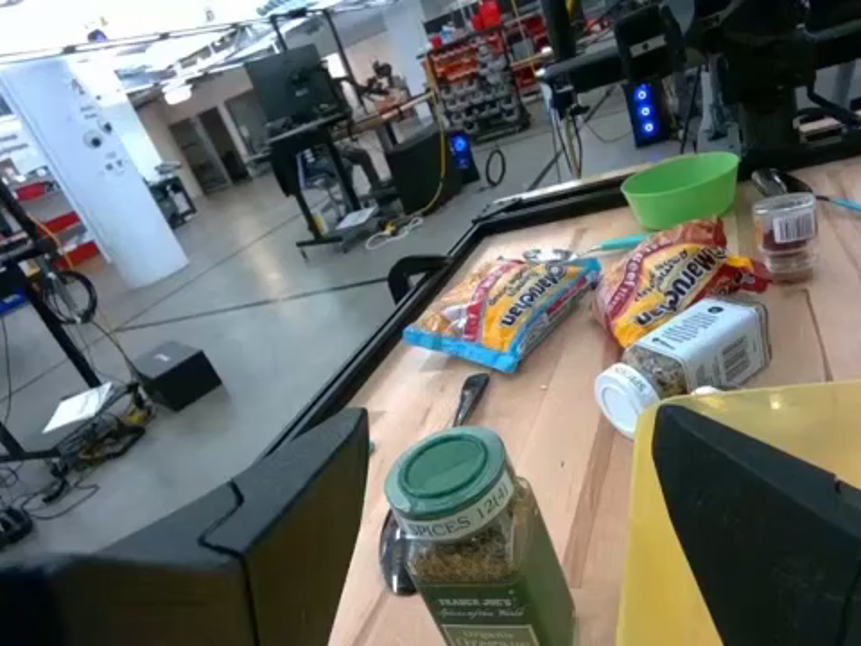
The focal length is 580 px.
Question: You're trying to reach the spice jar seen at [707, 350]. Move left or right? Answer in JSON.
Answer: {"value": "right"}

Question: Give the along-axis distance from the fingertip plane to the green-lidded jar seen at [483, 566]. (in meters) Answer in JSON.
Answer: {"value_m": 0.065}

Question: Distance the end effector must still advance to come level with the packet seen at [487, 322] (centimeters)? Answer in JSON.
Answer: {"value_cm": 34.8}

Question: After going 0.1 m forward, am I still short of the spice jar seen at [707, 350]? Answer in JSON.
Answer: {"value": true}

